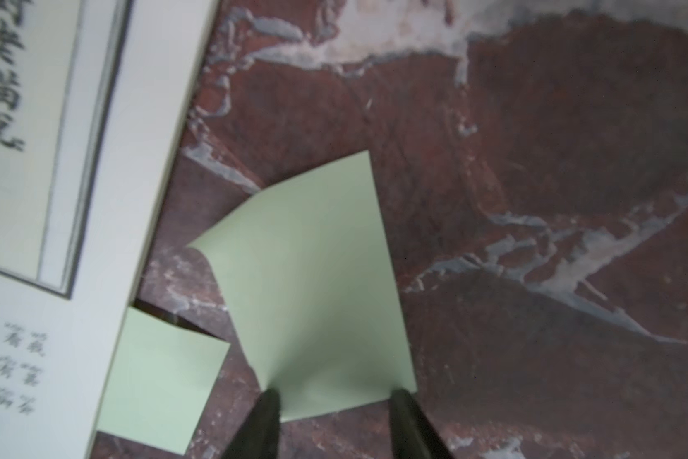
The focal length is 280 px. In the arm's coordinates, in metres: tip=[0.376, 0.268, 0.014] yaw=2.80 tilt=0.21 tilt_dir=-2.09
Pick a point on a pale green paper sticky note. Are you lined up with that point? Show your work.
Pale green paper sticky note: at (296, 252)
Going straight down, the gripper lands at: (336, 402)
Gap right in the picture ≈ -0.013 m
Gap up in the picture ≈ 0.051 m
Picture right, in the arm's axes = (cos(yaw), sin(yaw)) = (cos(2.80), sin(2.80)) = (-0.942, 0.335)
Picture up, in the arm's axes = (-sin(yaw), cos(yaw)) = (-0.335, -0.942)
Move = gap right · picture right + gap up · picture up = -0.013 · (-0.942, 0.335) + 0.051 · (-0.335, -0.942) = (-0.005, -0.052) m
Target = tip + move = (0.376, 0.268) + (-0.005, -0.052) = (0.371, 0.216) m
Distance to move = √((-0.005)² + (-0.052)²) = 0.052 m
Lined up (within 0.02 m)? 0.052 ≥ 0.02, so no
